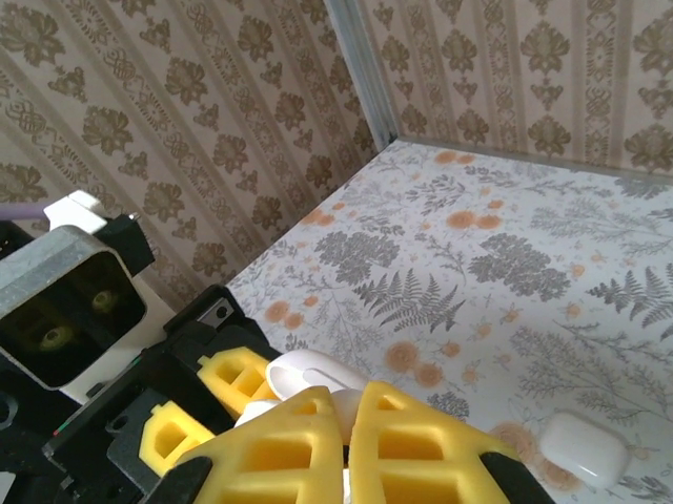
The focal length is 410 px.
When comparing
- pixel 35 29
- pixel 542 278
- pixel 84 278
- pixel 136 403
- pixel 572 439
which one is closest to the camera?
pixel 84 278

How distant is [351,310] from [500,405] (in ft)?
0.743

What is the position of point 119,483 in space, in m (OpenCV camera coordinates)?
(-0.088, 0.093, 0.162)

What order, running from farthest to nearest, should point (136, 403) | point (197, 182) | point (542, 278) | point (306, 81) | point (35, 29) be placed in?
1. point (306, 81)
2. point (197, 182)
3. point (35, 29)
4. point (542, 278)
5. point (136, 403)

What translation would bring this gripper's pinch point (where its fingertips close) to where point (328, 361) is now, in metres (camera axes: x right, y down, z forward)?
(-0.005, -0.001, 0.035)

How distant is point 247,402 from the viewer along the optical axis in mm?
149

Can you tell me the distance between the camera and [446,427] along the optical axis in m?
0.071

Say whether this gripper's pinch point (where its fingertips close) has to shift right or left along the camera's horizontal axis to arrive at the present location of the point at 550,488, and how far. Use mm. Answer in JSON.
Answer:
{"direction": "right", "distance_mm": 173}

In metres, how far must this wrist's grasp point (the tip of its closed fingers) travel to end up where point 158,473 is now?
0.079

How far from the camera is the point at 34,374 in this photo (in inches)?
5.04

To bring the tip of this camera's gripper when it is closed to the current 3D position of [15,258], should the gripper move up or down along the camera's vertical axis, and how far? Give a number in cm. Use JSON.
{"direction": "up", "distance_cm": 3.3}

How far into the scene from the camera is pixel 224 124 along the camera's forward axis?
700 millimetres

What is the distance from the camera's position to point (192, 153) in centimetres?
68.4

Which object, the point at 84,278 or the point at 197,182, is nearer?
the point at 84,278

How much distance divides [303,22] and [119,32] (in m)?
0.309

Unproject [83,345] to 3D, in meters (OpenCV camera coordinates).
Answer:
(-0.088, 0.032, 0.139)

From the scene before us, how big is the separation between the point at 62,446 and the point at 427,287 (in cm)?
45.0

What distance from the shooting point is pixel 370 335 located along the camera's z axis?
51.8 cm

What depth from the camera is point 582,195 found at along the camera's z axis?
0.553m

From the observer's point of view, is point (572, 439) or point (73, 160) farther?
point (73, 160)

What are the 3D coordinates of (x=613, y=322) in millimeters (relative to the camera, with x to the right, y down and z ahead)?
(280, 73, 415)

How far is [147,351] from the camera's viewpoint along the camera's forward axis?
178mm

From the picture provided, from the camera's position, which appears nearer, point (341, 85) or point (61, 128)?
point (61, 128)

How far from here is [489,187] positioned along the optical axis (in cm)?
63.8

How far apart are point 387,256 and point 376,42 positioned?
43.9cm

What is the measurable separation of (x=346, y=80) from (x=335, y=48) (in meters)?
0.062

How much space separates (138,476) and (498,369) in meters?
0.376
